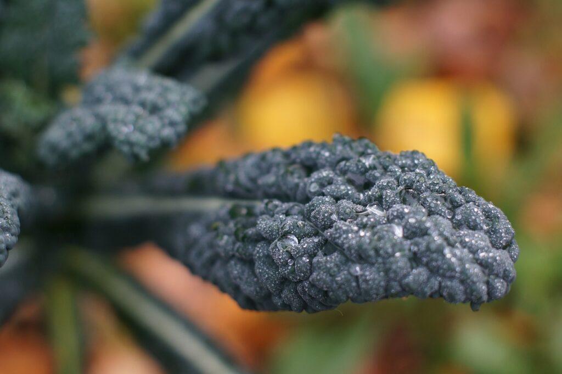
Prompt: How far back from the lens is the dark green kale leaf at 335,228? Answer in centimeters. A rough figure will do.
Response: Around 29cm.

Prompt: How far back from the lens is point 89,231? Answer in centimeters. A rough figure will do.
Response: Around 42cm.

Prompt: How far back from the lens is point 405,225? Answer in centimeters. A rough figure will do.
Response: Around 28cm.

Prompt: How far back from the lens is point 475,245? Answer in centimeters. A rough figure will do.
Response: Around 28cm.

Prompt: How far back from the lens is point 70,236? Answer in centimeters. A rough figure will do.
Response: Around 42cm.

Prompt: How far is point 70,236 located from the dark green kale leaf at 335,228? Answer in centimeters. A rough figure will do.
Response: My estimate is 18cm.

